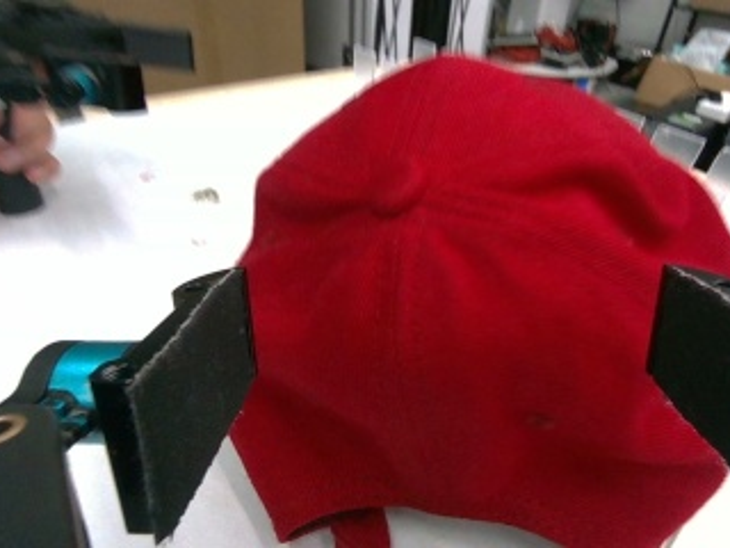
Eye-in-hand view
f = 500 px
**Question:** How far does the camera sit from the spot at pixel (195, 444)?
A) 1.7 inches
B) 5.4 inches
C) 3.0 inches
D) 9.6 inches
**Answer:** C

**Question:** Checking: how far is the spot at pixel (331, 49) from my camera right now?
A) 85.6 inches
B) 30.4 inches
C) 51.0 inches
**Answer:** A

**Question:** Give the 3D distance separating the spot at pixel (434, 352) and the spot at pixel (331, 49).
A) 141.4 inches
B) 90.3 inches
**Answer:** B

